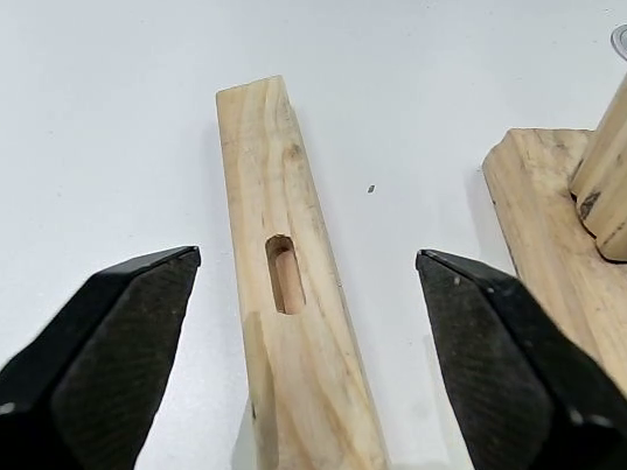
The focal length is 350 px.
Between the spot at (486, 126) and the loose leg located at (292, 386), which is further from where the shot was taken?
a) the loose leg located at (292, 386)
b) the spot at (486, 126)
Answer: b)
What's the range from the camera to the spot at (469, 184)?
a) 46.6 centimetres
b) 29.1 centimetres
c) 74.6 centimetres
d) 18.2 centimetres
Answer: d)
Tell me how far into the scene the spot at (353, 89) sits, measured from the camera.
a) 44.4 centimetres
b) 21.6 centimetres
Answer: b)
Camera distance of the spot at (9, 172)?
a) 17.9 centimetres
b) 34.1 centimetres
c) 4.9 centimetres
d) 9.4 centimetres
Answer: a)
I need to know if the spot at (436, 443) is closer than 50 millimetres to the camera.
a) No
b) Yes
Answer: a)
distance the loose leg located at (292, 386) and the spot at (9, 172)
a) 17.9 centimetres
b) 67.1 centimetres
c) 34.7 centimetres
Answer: a)
